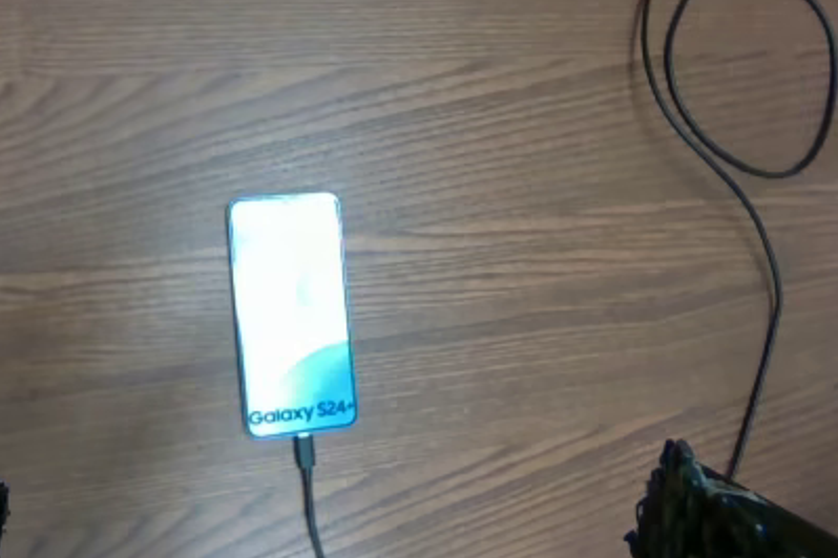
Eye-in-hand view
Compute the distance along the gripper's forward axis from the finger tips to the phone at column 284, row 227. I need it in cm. About 34.5 cm.
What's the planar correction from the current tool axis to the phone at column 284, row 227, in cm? 3.1 cm left, 11.6 cm down.
